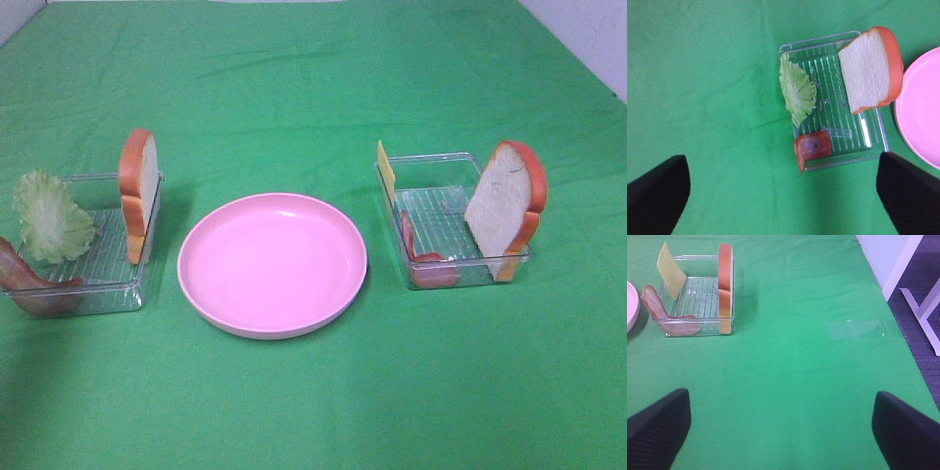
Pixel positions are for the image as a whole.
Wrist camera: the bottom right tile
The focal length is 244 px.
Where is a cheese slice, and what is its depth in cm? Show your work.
Position in the image: (670, 271)
Endpoints: (660, 250), (681, 290)
Size in pixels = sqrt((681 - 660)^2 + (290 - 250)^2) = 45 px
Physical size ≈ 8.8 cm
Depth = focal length * physical size / size in pixels = 244 * 8.8 / 45 = 47.7 cm
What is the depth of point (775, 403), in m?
0.369
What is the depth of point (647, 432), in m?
0.083
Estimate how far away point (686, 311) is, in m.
0.476
